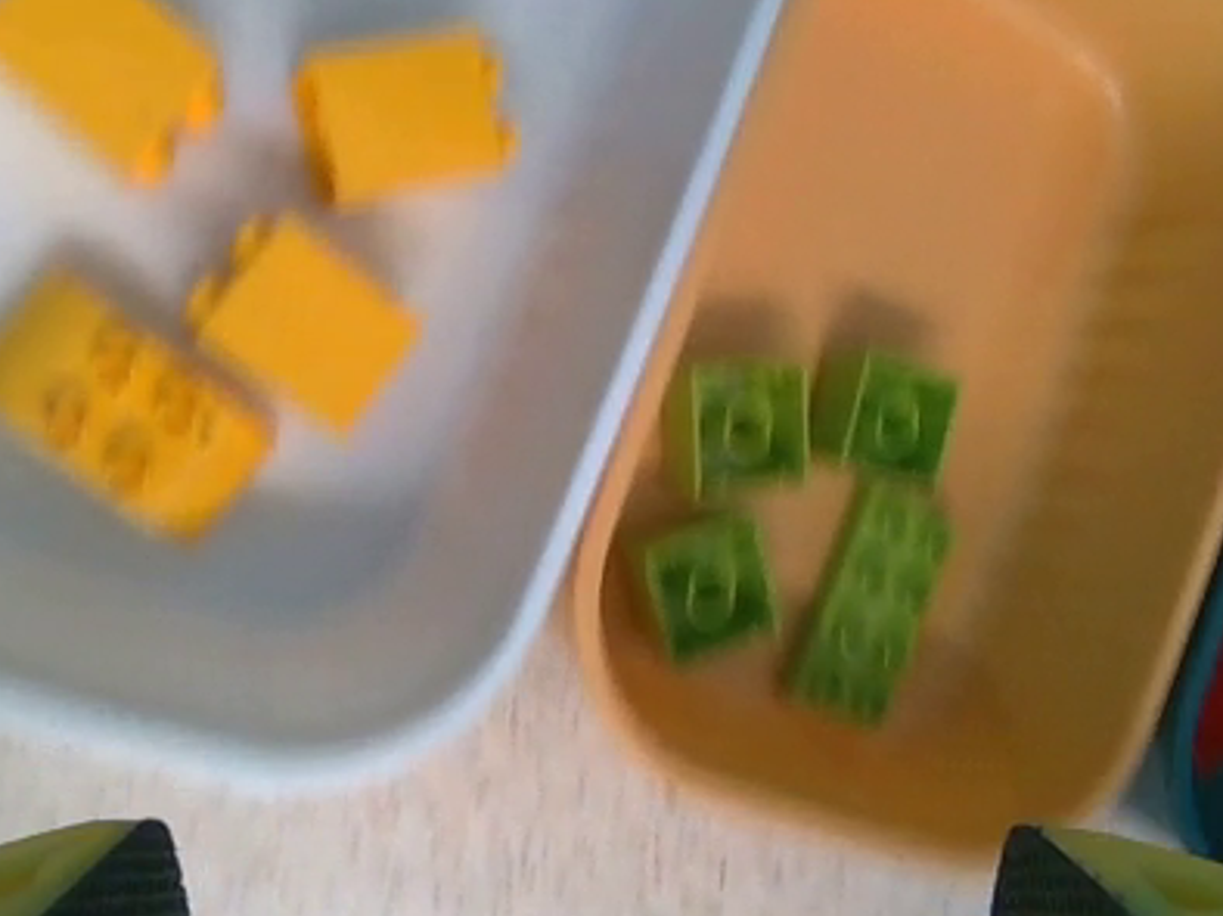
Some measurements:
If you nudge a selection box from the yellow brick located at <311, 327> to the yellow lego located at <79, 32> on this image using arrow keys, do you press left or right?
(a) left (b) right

a

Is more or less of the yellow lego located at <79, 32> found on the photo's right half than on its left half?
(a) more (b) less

b

